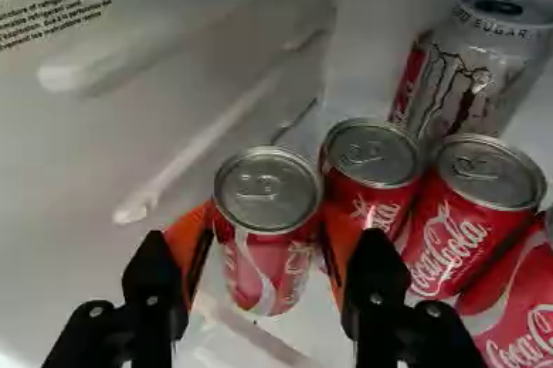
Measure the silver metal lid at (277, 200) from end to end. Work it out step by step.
Real span ≈ 4.9 cm
Edge pixels: (234, 157), (301, 224)
Span in pixels = √((301 - 234)² + (224 - 157)²) = 95 px
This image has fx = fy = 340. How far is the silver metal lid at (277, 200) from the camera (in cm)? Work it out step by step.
Distance = focal length · real span / span in pixels = 340 · 4.9 / 95 = 17.5 cm
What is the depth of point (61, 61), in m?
0.123
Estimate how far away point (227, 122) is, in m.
0.235
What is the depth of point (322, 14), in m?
0.306
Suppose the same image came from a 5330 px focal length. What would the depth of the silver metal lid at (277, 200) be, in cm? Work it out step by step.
Distance = focal length · real span / span in pixels = 5330 · 4.9 / 95 = 274.9 cm
